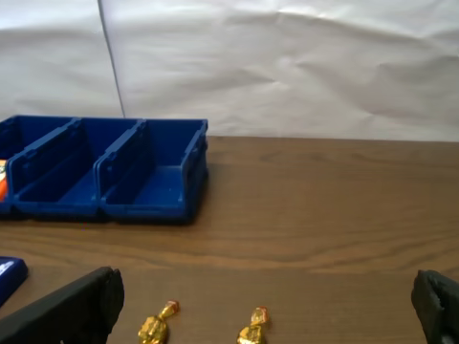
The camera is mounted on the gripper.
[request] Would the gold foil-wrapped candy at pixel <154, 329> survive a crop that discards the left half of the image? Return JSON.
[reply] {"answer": "no"}
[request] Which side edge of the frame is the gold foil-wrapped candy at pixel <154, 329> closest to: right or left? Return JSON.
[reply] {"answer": "left"}
